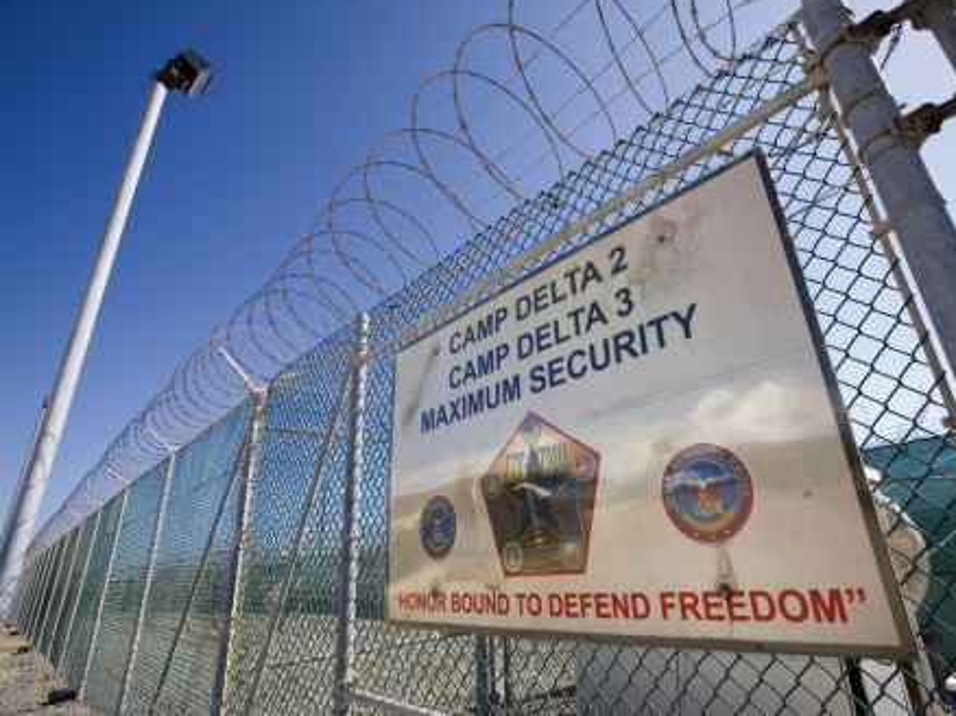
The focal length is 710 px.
The distance separating the metal pole @ x=352, y=529 and the white sign @ x=640, y=448 is roughly 1.99 metres.
The metal pole @ x=352, y=529 is roughly 0.07 metres across.
A gripper closing on the metal fence post @ x=300, y=535 needs an opening of about 0.05 metres.
